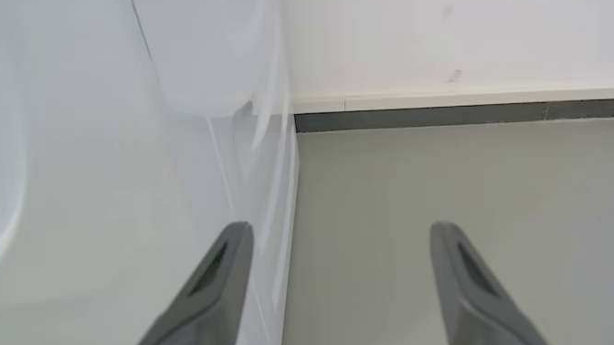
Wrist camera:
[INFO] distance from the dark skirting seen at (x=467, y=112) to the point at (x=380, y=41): 23 cm
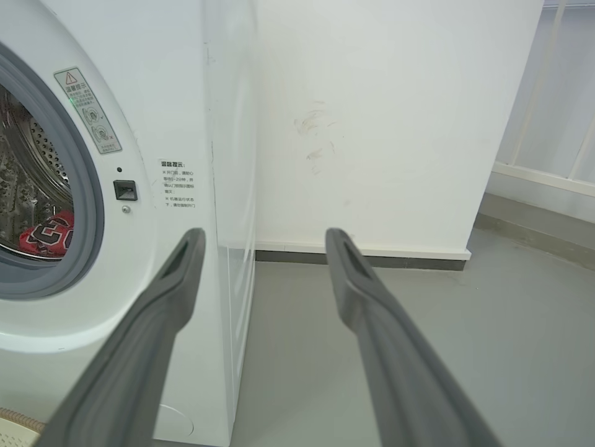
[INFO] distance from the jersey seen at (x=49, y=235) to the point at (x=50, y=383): 24 cm
